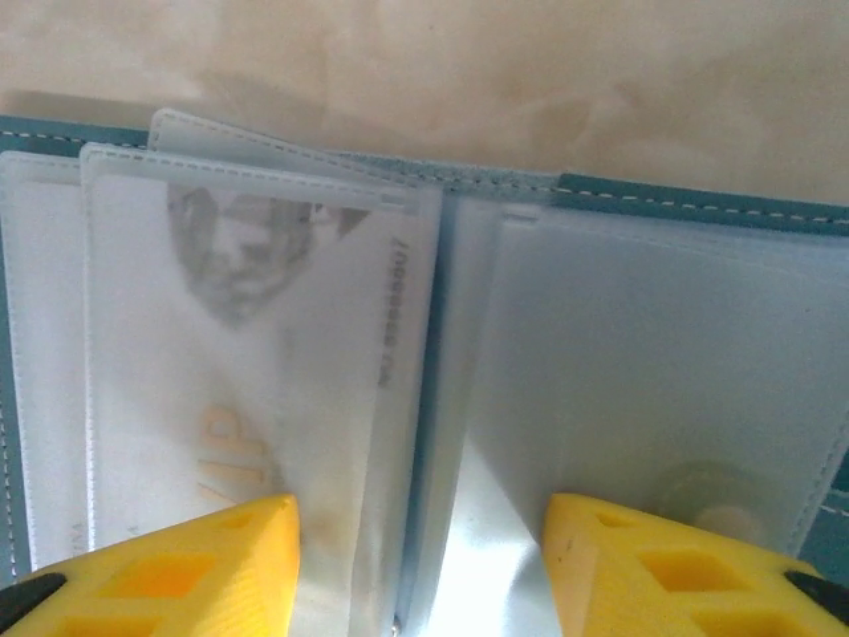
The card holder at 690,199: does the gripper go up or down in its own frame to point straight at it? Up
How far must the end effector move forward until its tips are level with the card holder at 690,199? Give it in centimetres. Approx. 0.8 centimetres
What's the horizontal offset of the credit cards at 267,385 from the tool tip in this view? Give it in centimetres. Left by 2.6 centimetres
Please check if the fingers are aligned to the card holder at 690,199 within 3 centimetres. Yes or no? No
